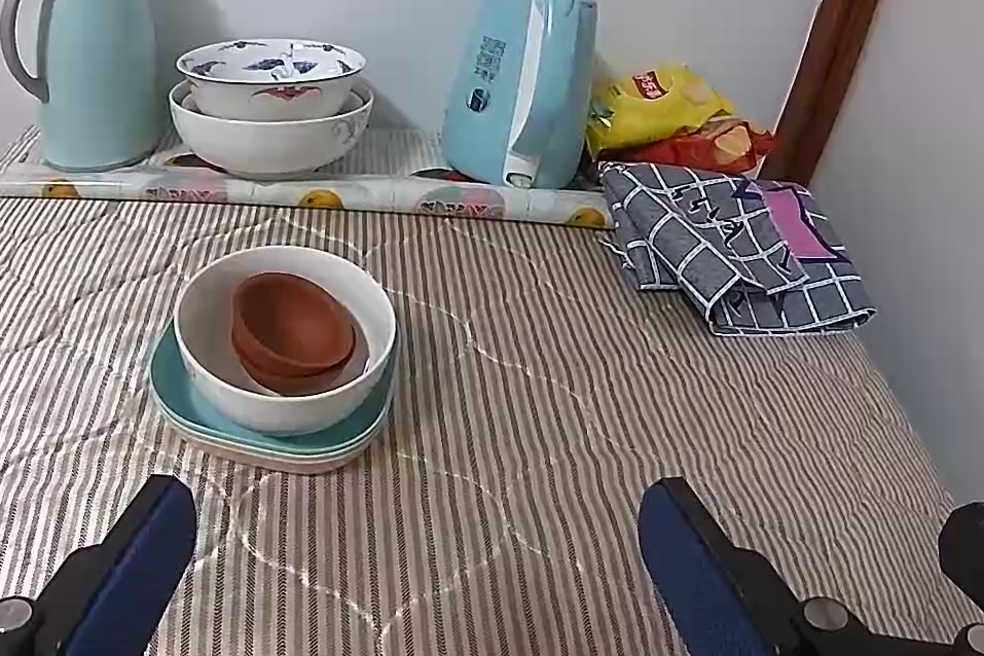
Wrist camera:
Once the photo is flipped top to bottom, which side of the frame holds the white bowl at pixel (219, 376), right or left?
1: left
2: right
-> 1
Name the side of the blue kettle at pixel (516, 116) where the jug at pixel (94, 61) is, left or right.
1: left
2: right
-> 1
Which of the blue kettle or the jug would come nearer the other if slid rightward in the camera's view?
1: the blue kettle
2: the jug
-> 2
Is it false that the brown bowl at pixel (287, 329) is bigger than the blue kettle in real life?
1: no
2: yes
-> 2
To find the white bowl at pixel (219, 376) in a copy of this photo rotated 180 degrees, should you look on the left or right?
1: left
2: right
-> 2
If a gripper carried one of them right in front of its camera, which would leave more of the scene visible, the brown bowl at pixel (287, 329) or the blue kettle?
1: the blue kettle
2: the brown bowl
-> 2
